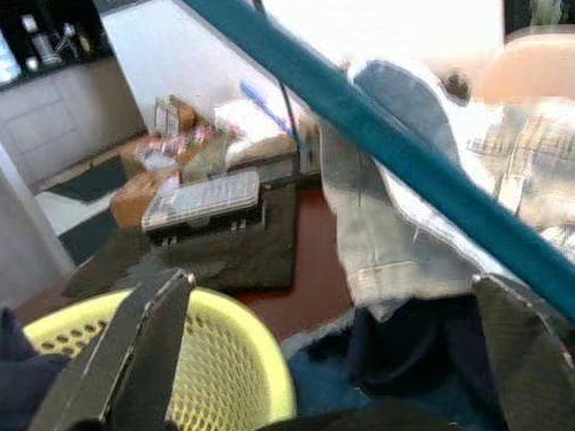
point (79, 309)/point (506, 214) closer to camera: Point (506, 214)
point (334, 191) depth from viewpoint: 0.367 m
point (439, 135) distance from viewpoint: 0.291 m
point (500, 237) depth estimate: 0.081 m
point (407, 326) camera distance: 0.321 m
